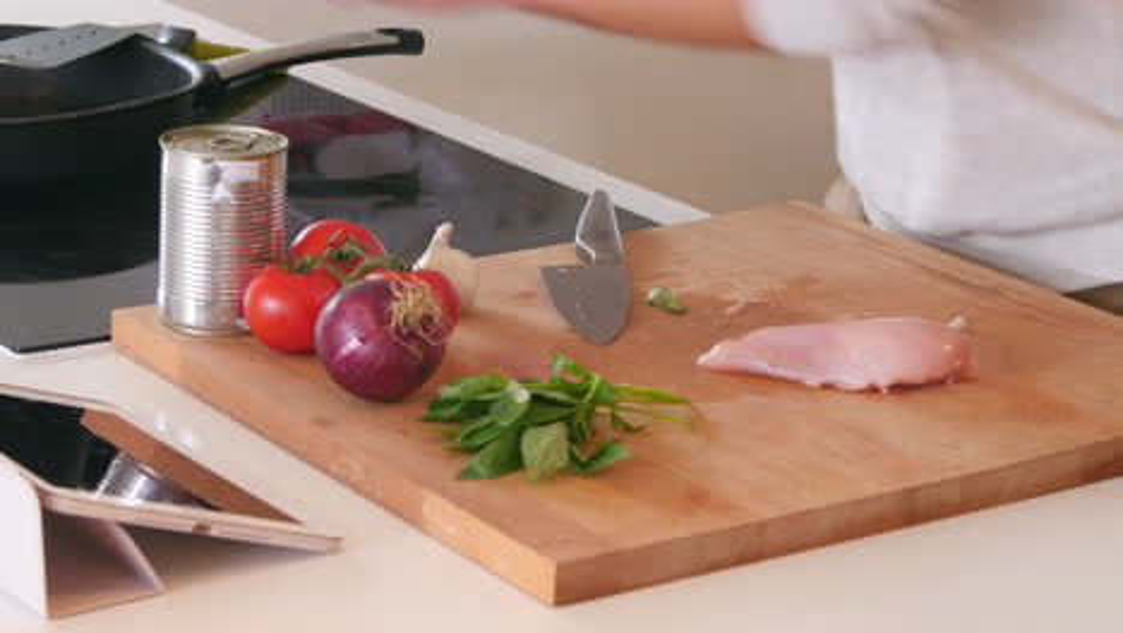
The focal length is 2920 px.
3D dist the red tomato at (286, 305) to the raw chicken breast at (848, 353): 0.33 m
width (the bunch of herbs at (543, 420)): 0.07 m
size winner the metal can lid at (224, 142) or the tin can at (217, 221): the tin can
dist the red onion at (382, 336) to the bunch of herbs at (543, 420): 0.11 m
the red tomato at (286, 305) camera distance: 1.65 m
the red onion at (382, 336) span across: 0.07 m
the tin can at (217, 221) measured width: 0.07 m
